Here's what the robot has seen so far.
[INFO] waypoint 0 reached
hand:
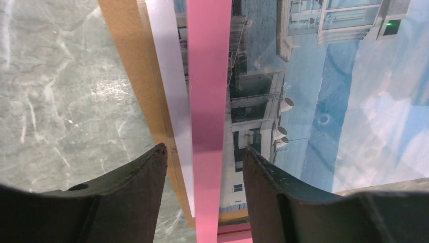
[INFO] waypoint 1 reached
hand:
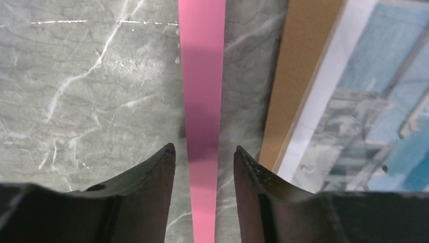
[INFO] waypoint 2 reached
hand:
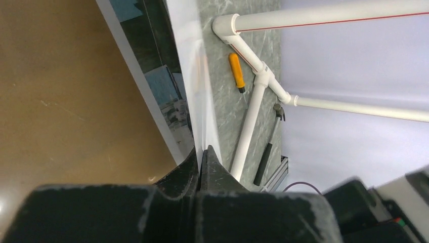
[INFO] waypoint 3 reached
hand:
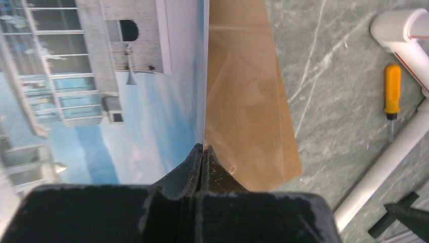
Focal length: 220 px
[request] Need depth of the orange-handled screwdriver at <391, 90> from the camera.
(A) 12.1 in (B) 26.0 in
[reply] A
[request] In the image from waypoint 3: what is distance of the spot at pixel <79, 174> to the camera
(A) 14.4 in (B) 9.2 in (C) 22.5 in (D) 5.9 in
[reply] B
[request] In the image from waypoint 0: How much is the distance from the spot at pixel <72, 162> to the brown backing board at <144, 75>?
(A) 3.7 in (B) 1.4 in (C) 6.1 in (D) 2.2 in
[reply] A
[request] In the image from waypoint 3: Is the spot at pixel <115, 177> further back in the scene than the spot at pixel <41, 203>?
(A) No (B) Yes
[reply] B
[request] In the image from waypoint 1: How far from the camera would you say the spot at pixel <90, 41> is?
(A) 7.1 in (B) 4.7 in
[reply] B
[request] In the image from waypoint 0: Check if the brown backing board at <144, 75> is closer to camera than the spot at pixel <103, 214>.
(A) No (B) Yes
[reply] A
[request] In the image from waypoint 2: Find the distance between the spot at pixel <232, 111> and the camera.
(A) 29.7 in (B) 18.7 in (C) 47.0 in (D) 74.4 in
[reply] B
